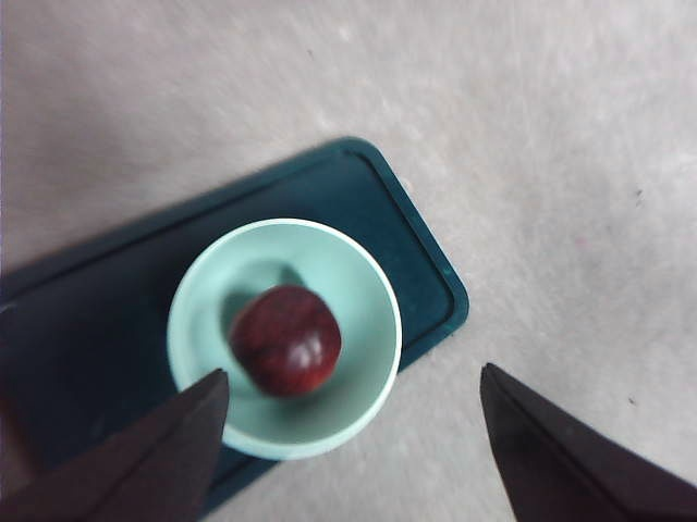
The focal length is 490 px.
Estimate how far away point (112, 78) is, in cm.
32.6
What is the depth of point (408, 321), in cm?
34.5
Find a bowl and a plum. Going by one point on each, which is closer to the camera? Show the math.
Bowl: pixel (370, 283), depth ≈ 29.3 cm
Plum: pixel (285, 340), depth ≈ 25.9 cm
Compare the depths: 25.9 < 29.3
Answer: plum
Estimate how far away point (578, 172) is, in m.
0.45
